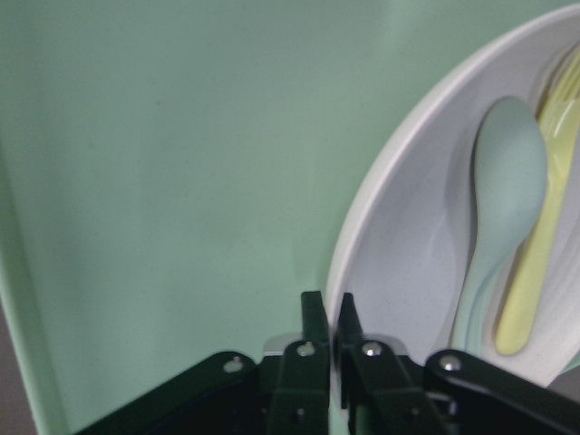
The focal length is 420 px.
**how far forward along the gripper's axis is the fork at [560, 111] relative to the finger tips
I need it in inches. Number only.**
1.4

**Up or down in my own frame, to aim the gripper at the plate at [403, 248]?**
up

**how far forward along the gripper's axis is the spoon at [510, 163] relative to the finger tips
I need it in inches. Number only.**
1.0

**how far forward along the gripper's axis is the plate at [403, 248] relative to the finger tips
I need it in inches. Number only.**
0.8

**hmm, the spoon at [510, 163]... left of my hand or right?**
right

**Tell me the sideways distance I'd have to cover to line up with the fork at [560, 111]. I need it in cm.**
right 9.8

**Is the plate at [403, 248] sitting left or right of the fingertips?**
right

